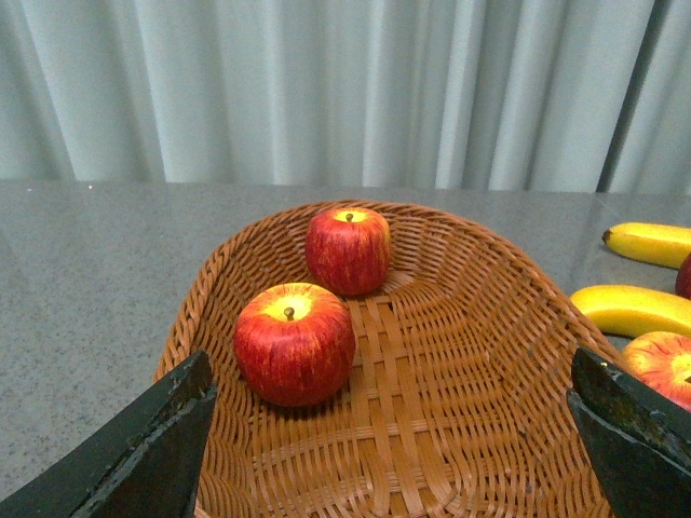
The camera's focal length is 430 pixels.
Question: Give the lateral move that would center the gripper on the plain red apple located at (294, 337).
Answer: It comes to 3.7 cm to the left.

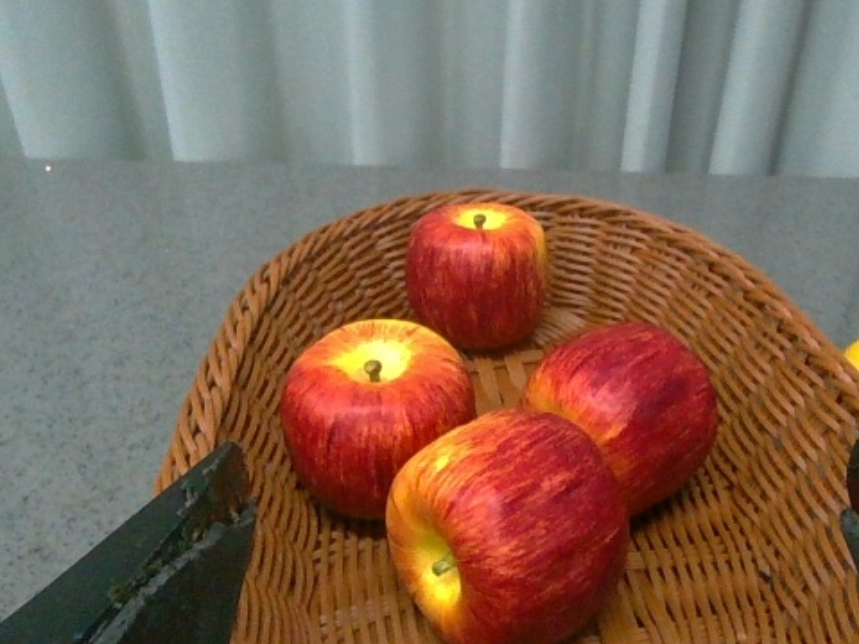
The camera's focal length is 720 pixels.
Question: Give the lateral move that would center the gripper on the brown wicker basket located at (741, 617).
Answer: It comes to 8.0 cm to the right.

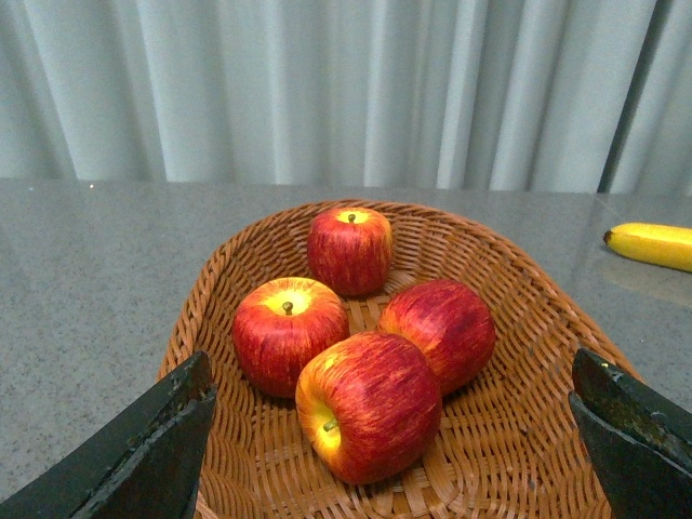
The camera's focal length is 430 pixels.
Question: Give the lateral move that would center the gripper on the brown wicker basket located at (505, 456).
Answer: It comes to 7.9 cm to the right.

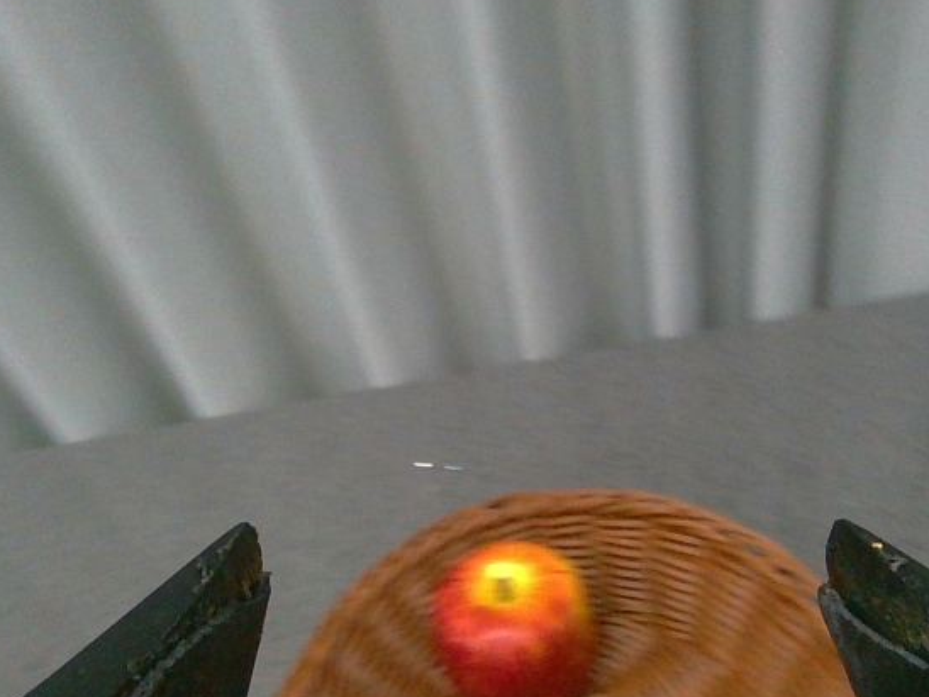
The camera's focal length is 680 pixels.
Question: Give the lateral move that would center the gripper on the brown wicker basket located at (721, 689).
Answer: It comes to 10.0 cm to the right.

